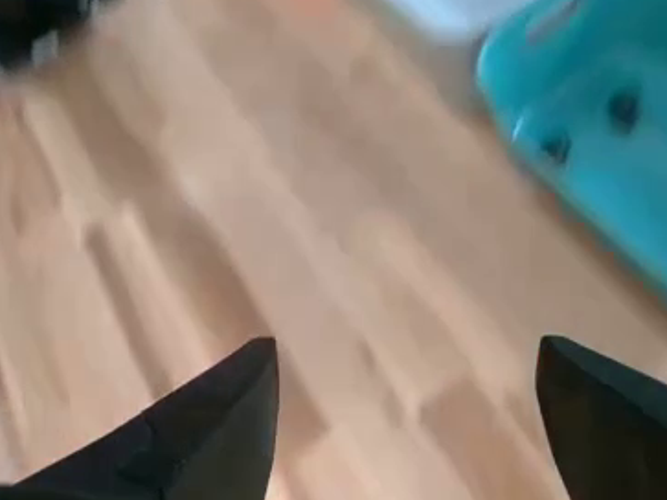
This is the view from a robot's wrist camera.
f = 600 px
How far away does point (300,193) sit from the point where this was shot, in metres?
0.415 metres.
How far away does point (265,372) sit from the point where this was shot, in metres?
0.090 metres.
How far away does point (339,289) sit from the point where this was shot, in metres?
0.377 metres.
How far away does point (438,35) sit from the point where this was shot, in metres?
0.341 metres.
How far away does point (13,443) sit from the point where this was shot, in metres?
0.390 metres.
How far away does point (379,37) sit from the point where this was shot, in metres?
0.445 metres.
